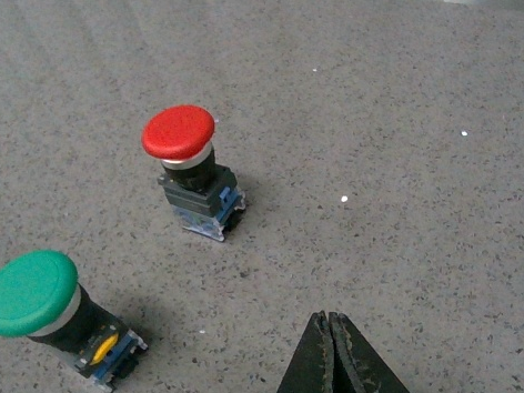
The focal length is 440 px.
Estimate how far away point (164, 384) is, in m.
0.225
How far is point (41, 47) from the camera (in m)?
0.476
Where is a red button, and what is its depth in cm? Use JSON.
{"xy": [179, 132], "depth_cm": 22.5}
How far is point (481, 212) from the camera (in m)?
0.264
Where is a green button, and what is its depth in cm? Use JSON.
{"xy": [30, 291], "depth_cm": 17.8}
